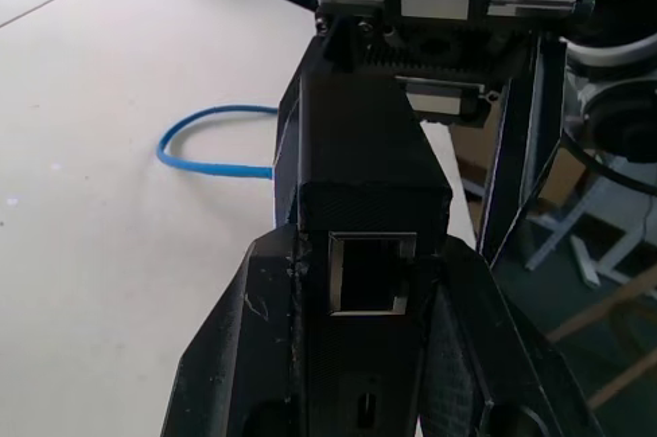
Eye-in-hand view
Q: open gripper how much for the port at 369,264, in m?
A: 0.011 m
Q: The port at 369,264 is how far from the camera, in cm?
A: 7.7 cm
